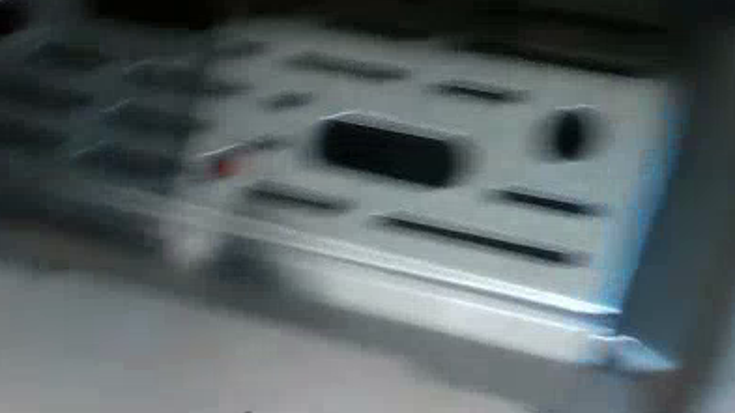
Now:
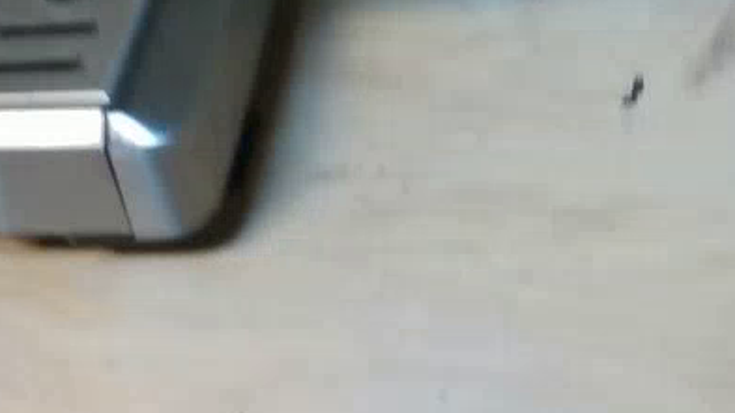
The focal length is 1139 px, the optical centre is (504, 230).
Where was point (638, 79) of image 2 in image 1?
out of view
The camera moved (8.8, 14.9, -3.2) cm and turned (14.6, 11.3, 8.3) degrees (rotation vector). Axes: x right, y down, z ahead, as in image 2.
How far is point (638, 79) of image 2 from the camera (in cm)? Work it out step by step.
Same point in image 1: out of view, so can't triangulate
Depth by eye ≈ 40.7 cm
